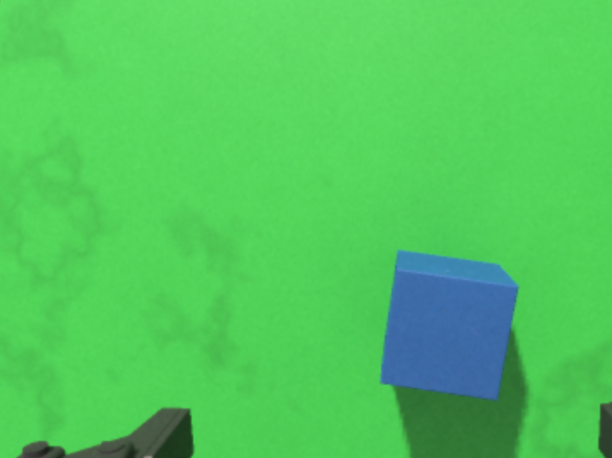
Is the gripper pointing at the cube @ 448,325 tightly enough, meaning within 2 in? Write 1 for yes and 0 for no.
1
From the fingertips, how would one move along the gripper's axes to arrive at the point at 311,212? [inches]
Left by 1.0 in, then up by 1.8 in, then forward by 2.0 in.
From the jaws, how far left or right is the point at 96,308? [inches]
Left by 3.8 in.
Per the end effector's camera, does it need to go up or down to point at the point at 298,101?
Up.
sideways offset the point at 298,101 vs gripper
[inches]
Left by 1.1 in.
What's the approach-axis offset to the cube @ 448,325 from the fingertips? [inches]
0.7 in.
